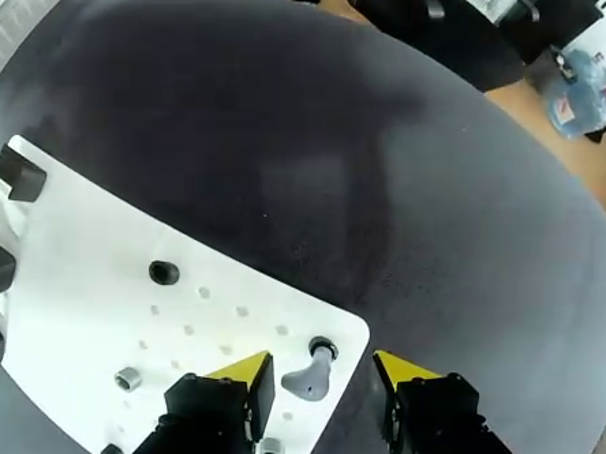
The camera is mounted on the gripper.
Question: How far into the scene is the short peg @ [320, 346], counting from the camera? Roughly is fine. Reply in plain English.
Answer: It's 5 inches away.

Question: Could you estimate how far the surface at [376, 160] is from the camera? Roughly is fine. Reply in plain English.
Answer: 6 inches.

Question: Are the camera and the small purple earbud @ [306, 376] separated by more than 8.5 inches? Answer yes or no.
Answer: No.

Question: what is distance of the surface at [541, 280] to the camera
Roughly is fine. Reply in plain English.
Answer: I'd say 6 inches.

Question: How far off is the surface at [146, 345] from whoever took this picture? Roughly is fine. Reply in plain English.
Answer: 5 inches, roughly.

